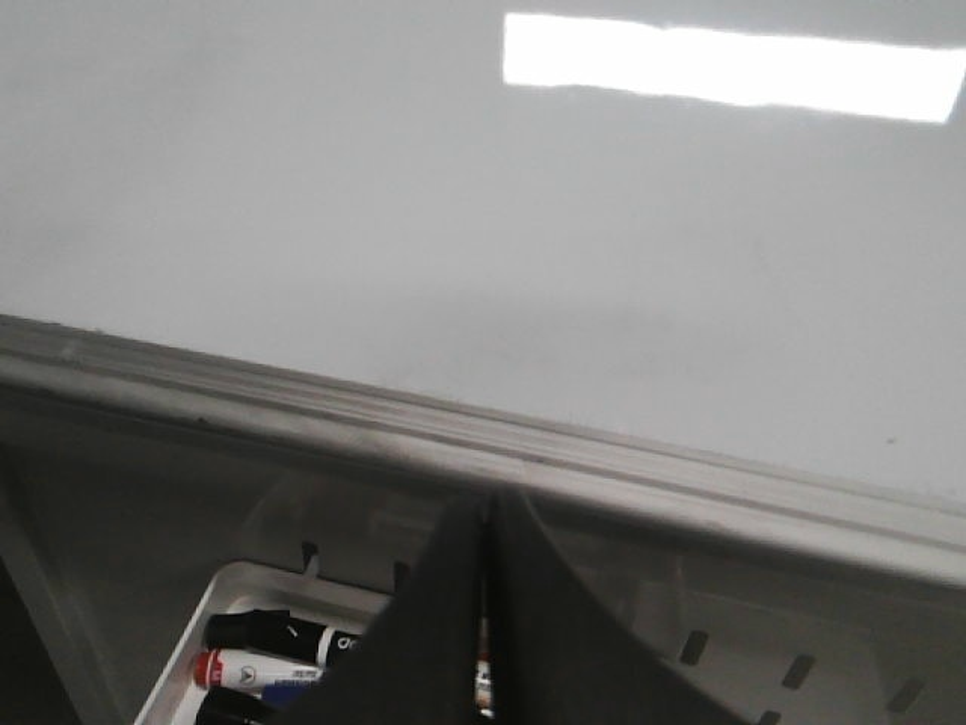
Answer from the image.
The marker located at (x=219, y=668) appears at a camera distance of 29 cm.
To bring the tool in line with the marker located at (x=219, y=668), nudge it left.
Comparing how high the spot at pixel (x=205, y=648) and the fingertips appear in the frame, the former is lower.
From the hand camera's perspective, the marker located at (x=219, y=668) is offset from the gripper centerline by 15 cm down.
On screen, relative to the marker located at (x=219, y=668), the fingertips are higher.
